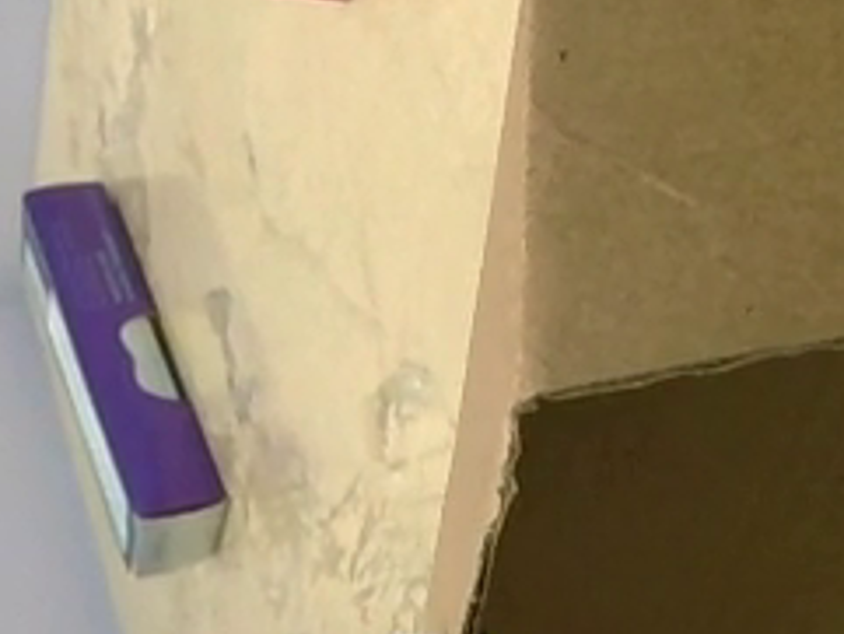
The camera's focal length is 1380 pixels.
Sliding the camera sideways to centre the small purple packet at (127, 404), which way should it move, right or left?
left
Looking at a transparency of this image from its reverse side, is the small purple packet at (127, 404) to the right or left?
right
